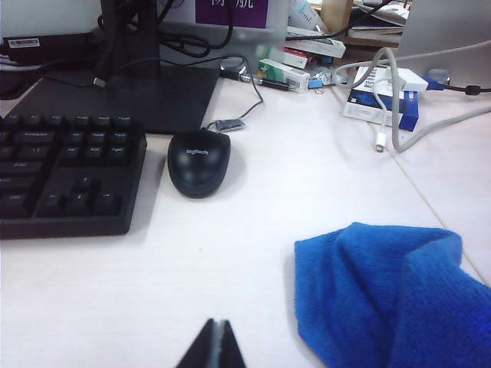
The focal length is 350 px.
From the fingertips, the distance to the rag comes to sixteen centimetres.
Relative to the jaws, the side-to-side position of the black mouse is four centimetres to the left.
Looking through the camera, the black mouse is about thirty-two centimetres away.
